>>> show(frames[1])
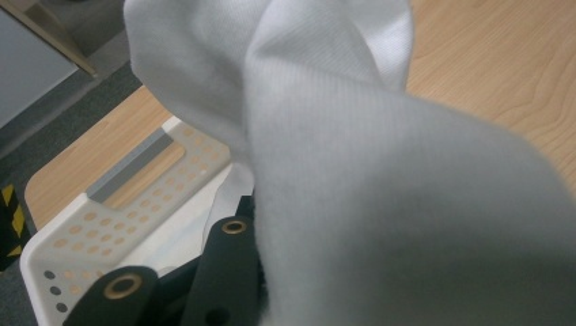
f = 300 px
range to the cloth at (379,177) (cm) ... 6
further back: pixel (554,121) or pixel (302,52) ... pixel (554,121)
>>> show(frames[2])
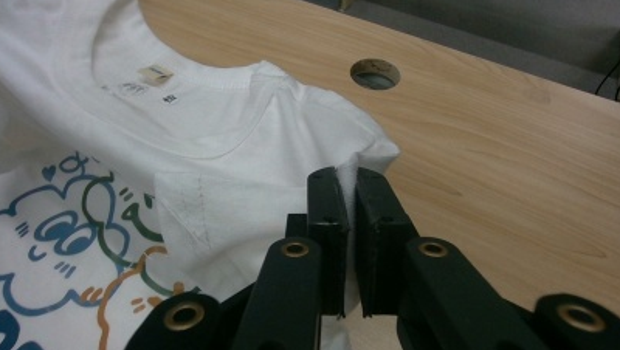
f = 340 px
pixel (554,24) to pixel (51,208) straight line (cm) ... 192
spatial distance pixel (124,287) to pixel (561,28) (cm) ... 189
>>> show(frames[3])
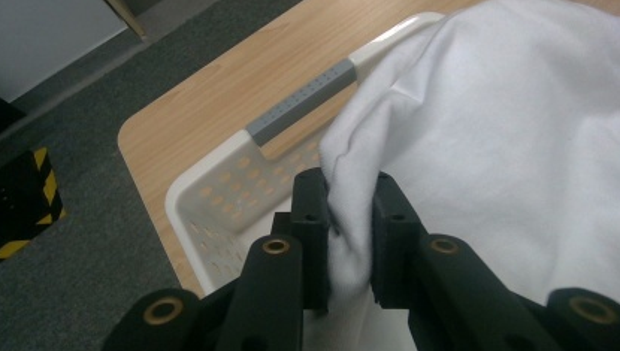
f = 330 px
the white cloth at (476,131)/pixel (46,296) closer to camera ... white cloth at (476,131)
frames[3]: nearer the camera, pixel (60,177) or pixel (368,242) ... pixel (368,242)
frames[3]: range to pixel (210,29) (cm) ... 124
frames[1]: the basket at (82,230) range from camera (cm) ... 24
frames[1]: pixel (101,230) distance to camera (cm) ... 25
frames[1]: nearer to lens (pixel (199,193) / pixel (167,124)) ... pixel (167,124)
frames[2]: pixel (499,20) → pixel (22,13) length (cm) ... 177
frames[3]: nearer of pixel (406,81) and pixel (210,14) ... pixel (406,81)
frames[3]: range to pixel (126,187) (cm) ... 103
